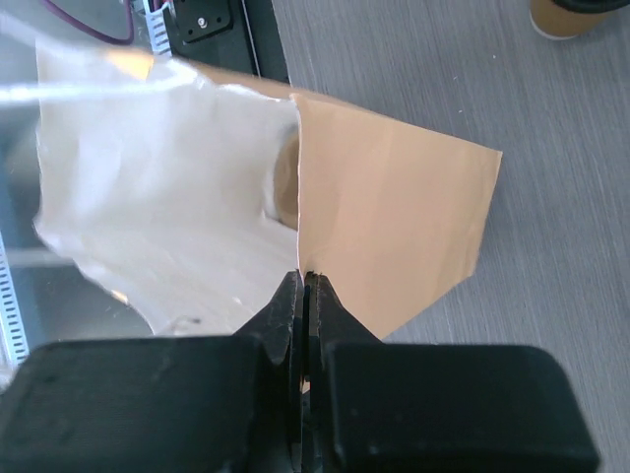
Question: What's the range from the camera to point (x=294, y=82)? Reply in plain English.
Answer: 44.6 cm.

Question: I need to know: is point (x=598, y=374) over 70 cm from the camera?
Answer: no

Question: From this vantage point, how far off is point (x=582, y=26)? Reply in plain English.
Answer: Somewhere near 33.0 cm.

